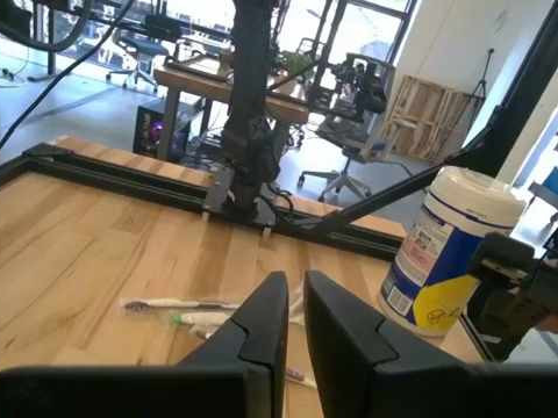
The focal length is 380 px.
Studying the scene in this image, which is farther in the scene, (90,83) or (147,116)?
(90,83)

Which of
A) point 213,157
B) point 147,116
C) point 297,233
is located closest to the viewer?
point 297,233

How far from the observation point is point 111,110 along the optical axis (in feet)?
11.263

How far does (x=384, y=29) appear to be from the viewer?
4299 mm

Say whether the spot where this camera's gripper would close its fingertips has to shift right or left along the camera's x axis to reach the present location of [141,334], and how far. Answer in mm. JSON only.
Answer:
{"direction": "left", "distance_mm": 148}

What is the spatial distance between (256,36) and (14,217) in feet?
1.339

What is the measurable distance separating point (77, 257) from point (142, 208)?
162 mm

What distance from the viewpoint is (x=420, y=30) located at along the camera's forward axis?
4511mm

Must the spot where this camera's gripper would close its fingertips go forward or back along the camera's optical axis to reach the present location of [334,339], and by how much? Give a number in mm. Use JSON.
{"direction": "back", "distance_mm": 33}

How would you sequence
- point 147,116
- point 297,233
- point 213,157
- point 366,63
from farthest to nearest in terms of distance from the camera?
point 213,157 → point 147,116 → point 366,63 → point 297,233

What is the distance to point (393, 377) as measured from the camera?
0.171 feet

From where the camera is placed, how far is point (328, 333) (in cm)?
8.0

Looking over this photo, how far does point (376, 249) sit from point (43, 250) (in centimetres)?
51.3

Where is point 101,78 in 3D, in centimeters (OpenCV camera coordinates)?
(-201.1, -148.2, 418.1)

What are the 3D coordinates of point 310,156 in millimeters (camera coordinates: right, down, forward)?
(309, -518, 3721)

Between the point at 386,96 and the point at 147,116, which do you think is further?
the point at 147,116

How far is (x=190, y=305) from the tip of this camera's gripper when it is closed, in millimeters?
360

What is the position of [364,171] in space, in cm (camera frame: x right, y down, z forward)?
(82.2, -36.4, 368.3)

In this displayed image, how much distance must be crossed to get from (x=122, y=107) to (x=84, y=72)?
98.0 cm

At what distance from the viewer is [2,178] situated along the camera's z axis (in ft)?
1.789

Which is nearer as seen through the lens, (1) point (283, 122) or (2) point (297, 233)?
(2) point (297, 233)

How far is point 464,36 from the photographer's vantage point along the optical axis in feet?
14.905

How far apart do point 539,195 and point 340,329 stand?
188.83 inches

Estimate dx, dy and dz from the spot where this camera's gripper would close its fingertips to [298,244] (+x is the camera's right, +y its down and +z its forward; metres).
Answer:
(0.026, 0.040, 0.535)

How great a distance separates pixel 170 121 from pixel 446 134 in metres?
4.221

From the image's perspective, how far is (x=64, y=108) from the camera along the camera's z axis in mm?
3164

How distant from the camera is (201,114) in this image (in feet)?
9.267
